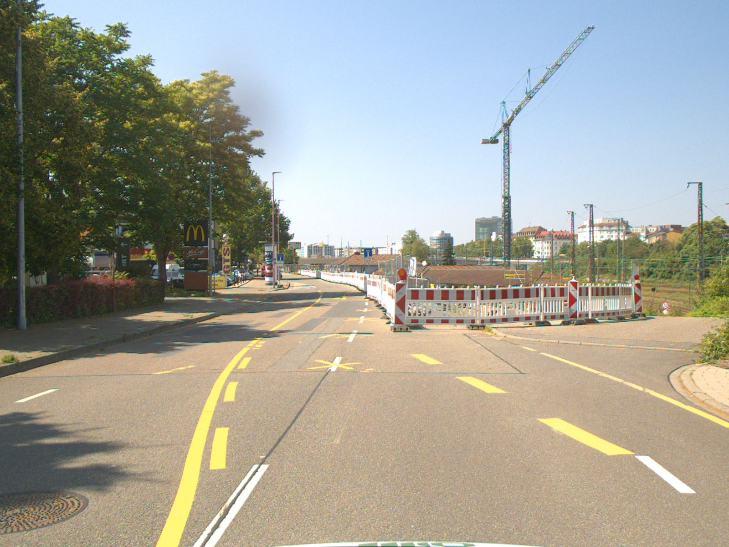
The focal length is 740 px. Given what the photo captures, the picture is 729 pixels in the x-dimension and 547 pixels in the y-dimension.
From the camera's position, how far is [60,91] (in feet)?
67.3

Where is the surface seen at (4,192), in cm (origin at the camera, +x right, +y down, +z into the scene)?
(-827, -178, 1705)

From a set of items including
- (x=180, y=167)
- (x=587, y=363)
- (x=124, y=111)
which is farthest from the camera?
(x=180, y=167)

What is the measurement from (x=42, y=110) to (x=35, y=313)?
6.20 m

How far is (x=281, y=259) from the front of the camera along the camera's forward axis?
222ft

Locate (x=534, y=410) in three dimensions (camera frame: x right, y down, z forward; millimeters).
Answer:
(1845, 1411, 7946)

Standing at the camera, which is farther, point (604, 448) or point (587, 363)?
point (587, 363)

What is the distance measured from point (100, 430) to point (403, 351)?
24.6 ft

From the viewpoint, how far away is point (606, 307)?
2252cm

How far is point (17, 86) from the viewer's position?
17959 millimetres

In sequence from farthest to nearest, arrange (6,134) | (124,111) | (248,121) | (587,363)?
(248,121) > (124,111) > (6,134) > (587,363)

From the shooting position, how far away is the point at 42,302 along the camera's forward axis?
64.5 ft

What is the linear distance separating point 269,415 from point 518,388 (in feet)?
11.1

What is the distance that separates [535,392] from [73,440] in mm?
5264

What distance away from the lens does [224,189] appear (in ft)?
152

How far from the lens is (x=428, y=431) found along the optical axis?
690 cm

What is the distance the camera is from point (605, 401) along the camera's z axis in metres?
8.44

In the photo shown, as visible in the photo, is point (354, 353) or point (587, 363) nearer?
point (587, 363)

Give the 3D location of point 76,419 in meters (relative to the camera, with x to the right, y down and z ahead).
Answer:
(-3.04, 1.47, 7.85)

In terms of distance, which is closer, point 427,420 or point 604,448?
point 604,448

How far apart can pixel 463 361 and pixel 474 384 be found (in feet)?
8.81

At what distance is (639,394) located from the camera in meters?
8.84

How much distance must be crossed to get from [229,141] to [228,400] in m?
42.7
